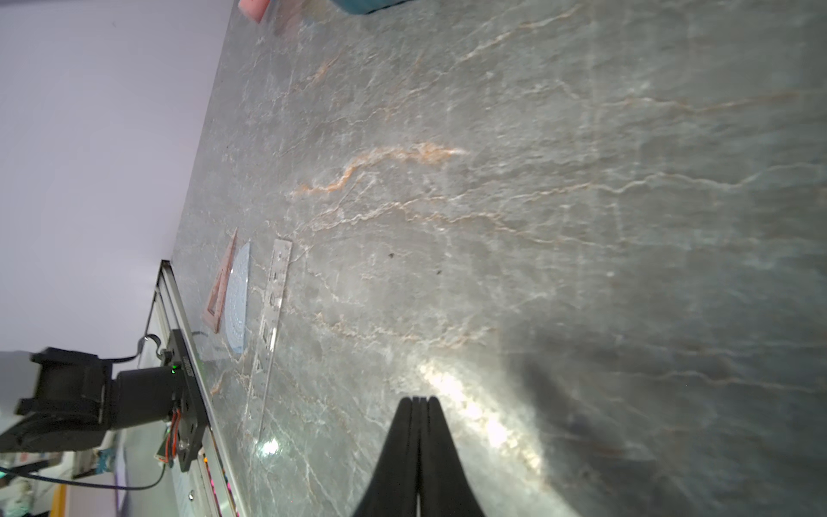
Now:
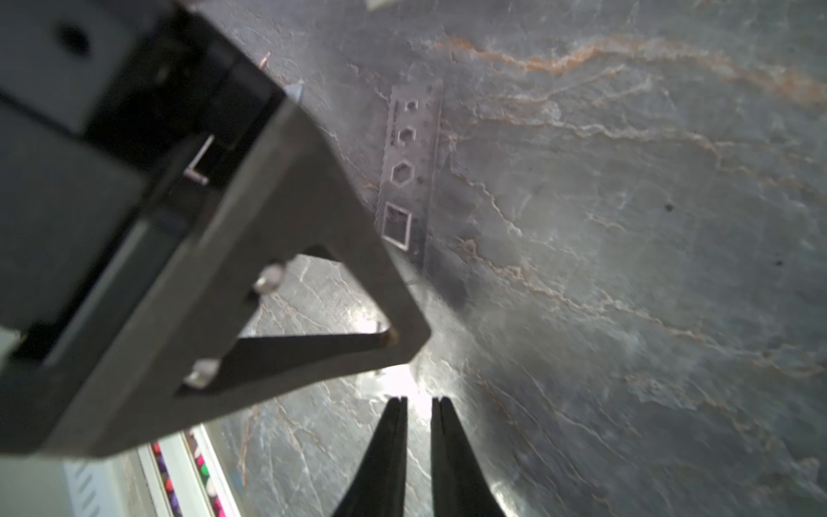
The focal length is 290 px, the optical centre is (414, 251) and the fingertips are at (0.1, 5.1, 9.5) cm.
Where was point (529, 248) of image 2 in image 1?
[342, 308]
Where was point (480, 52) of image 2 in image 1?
[311, 189]
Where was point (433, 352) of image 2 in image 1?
[313, 396]
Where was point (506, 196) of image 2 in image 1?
[330, 277]
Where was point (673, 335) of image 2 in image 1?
[403, 341]
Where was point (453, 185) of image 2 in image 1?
[309, 280]
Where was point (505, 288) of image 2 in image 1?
[336, 339]
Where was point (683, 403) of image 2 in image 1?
[413, 387]
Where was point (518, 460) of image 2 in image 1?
[354, 457]
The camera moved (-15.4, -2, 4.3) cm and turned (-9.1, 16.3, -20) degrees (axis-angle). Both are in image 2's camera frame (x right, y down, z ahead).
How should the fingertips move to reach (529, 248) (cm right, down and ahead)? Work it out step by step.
Same point in image 1: (342, 308)
Lens distortion: small
Corrected for the turn = (342, 308) rotated by (9.1, -16.3, 20) degrees = (239, 219)
Parallax in x = 239 − 529 = -290 px
Pixels from centre = 239 − 414 = -175 px
Depth = (focal length × move right − pixels from centre × move ahead) / parallax = (290 × (-15.4) − (-175) × 4.3) / (-290) = (-4466 − (-752.5)) / (-290) = -3713.5 / (-290) = 12.8 cm
Right of the camera = (x − centre x) × depth / focal length = (529 − 414) × 12.8 / 290 = 5.1 cm
Down from the camera = (y − centre y) × depth / focal length = (248 − 251) × 12.8 / 290 = -0.1 cm
From the fingertips = (right, down, depth) − fingertips = (5.1, -0.1, 12.8) − (0.1, 5.1, 9.5) = (5.0, -5.2, 3.3) cm
Between the fingers? no
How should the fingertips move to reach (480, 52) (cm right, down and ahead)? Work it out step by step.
Same point in image 1: (311, 189)
Lens distortion: small
Corrected for the turn = (311, 189) rotated by (9.1, -16.3, 20) degrees = (240, 70)
Parallax in x = 240 − 480 = -240 px
Pixels from centre = 240 − 414 = -174 px
Depth = (focal length × move right − pixels from centre × move ahead) / parallax = (290 × (-15.4) − (-174) × 4.3) / (-240) = (-4466 − (-748.2)) / (-240) = -3717.8 / (-240) = 15.5 cm
Right of the camera ≈ 3.5 cm
Down from the camera ≈ -9.9 cm
From the fingertips = (right, down, depth) − fingertips = (3.5, -9.9, 15.5) − (0.1, 5.1, 9.5) = (3.4, -15.0, 6.0) cm
Between the fingers? no
